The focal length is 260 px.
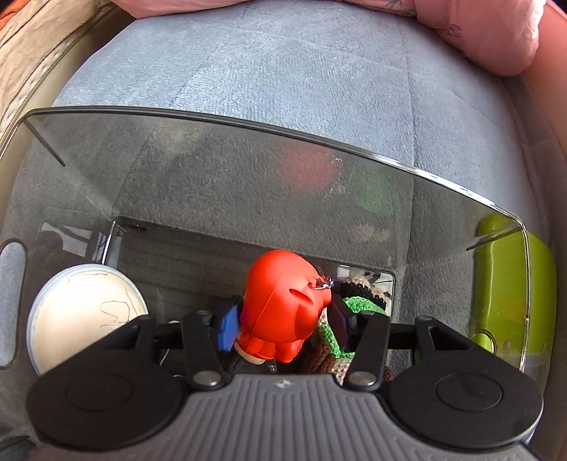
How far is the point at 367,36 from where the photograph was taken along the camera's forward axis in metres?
0.327

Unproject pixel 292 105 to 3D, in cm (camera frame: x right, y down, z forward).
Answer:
(0.8, -14.5, 26.1)

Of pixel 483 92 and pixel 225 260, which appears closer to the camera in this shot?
pixel 225 260

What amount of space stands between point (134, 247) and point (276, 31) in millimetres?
346

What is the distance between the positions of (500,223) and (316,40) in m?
0.347

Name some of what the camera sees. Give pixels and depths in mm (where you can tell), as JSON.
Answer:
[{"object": "glossy lime-green plastic case", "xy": [510, 277], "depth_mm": 203}, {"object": "rough crocheted yarn doll", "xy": [358, 305]}]

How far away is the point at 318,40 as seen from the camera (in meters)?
0.305

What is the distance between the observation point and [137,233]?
0.206 m

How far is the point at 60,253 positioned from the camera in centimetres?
18.2

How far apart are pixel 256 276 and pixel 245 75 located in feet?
0.843

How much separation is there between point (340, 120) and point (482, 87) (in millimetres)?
380

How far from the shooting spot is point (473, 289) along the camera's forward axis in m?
0.221

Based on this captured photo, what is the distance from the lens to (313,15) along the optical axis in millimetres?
326

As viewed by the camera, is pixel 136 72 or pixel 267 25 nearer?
pixel 136 72

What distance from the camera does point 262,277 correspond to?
11.7 cm

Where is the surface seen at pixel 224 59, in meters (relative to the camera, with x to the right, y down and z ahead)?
(-0.075, -0.225, 0.268)

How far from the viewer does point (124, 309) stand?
0.140 meters
